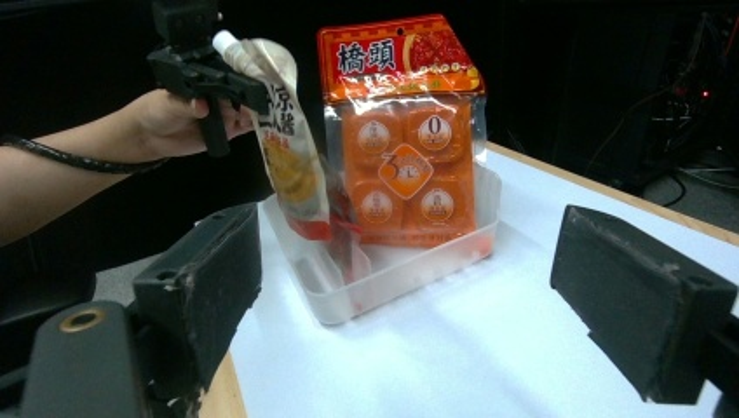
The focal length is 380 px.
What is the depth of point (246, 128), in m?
0.41
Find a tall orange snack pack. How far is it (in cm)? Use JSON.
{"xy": [403, 86], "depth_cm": 42.5}
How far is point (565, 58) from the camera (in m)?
1.44
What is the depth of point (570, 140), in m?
1.55
